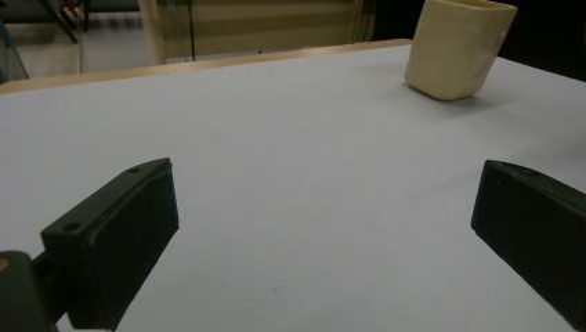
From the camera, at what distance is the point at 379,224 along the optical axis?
215 mm

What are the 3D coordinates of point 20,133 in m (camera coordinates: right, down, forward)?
(-0.248, -0.030, 0.270)

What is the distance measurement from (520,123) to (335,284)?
32.9 cm

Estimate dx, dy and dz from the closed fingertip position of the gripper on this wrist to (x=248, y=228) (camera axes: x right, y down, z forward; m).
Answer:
(-0.041, 0.041, 0.093)

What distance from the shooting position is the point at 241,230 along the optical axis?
203 mm

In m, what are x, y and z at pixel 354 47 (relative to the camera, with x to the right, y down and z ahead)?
(0.126, -0.245, 0.618)

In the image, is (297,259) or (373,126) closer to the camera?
(297,259)

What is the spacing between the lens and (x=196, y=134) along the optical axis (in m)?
0.291

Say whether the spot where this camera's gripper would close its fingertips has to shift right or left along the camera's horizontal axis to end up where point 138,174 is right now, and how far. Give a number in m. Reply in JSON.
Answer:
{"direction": "left", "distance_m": 0.051}

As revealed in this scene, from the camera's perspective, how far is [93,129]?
0.937 feet

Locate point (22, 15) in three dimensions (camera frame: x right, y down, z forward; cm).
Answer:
(-215.5, -119.8, 238.2)

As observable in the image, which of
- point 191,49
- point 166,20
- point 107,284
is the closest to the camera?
point 107,284

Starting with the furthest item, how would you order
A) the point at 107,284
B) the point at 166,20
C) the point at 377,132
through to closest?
1. the point at 166,20
2. the point at 377,132
3. the point at 107,284

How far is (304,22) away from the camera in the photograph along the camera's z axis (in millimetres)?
1650

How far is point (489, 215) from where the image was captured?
81mm

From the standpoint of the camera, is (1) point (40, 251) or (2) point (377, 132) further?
(2) point (377, 132)

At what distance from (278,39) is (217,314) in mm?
1681

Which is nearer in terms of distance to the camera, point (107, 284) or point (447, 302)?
point (107, 284)

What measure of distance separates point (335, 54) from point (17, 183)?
46.2 centimetres

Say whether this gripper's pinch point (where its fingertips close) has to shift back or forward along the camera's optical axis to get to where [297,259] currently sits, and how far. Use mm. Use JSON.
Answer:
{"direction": "forward", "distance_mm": 76}

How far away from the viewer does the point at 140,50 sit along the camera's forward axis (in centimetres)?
242.9

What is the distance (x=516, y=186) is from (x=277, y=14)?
1.705 metres

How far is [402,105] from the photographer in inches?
14.79

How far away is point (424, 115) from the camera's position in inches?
14.12

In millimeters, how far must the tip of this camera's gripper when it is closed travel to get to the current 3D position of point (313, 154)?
169

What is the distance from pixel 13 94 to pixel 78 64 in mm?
2331

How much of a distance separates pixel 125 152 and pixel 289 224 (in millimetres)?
161
